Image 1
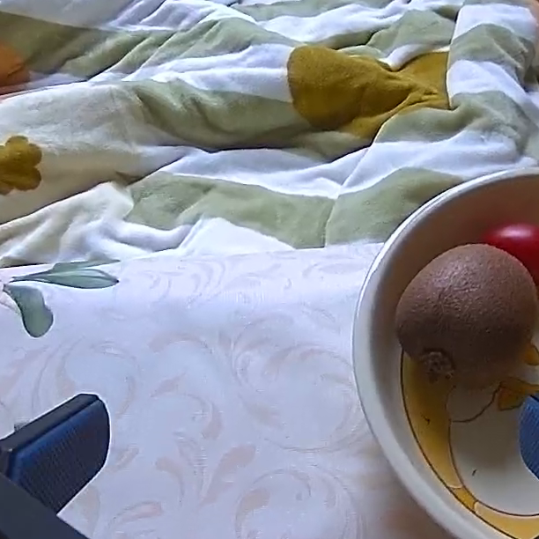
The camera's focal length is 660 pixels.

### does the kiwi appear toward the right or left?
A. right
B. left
A. right

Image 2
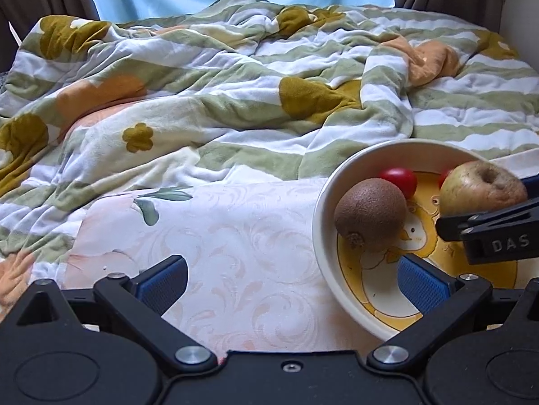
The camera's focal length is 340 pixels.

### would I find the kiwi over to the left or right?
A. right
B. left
A. right

